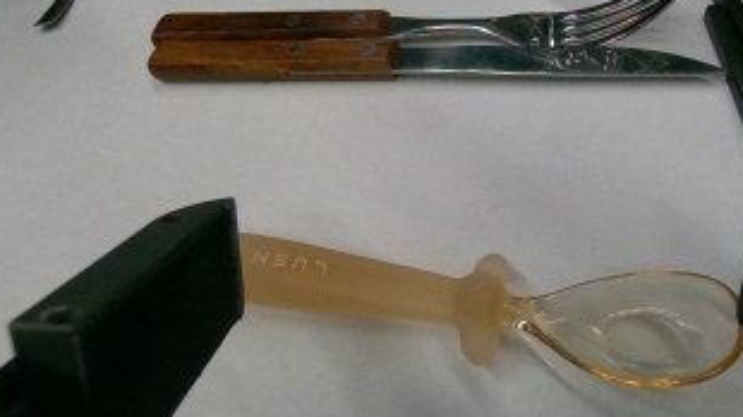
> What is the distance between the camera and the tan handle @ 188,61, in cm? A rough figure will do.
19 cm
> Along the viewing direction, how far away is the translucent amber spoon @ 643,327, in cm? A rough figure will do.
12 cm
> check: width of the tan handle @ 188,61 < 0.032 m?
Yes
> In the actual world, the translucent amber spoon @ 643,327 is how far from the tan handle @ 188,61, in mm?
177 mm
